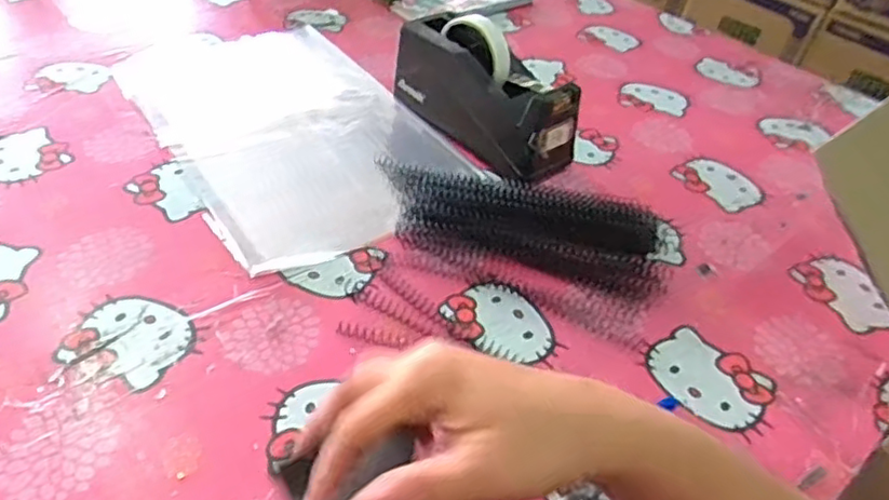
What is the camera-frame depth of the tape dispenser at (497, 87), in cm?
68.3
